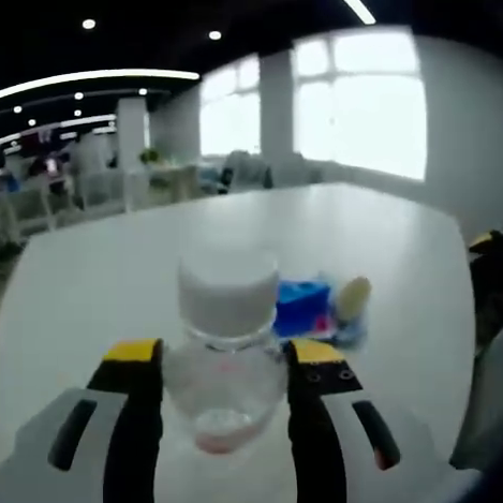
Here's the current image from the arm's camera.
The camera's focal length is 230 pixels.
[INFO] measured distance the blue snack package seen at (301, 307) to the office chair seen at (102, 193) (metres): 2.100
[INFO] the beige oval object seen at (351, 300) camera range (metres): 0.284
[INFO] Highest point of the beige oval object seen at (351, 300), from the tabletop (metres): 0.079
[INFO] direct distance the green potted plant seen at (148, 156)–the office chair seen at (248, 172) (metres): 1.739
